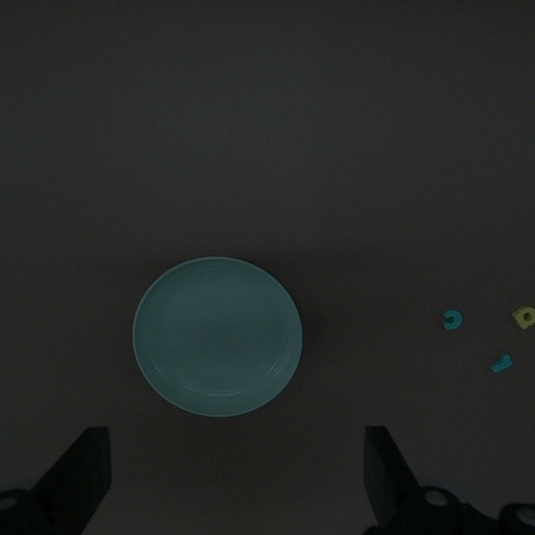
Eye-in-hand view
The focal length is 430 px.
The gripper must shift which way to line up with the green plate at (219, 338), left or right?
left
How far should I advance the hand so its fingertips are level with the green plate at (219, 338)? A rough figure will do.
approx. 0.36 m
